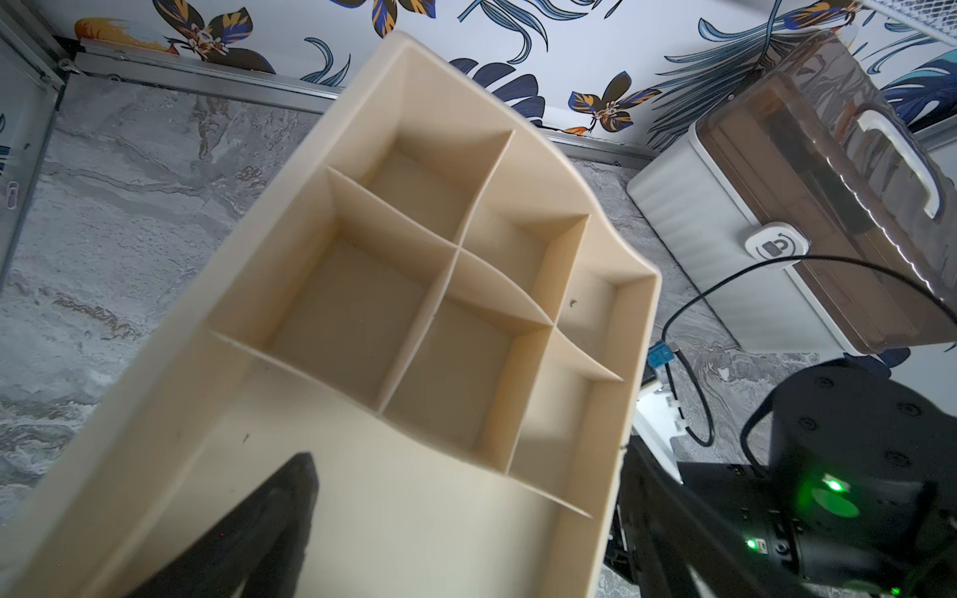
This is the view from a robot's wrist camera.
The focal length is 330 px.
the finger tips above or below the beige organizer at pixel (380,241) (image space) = below
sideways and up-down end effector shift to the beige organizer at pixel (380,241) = left 1.4 inches and up 1.6 inches
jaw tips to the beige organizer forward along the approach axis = 2.5 inches
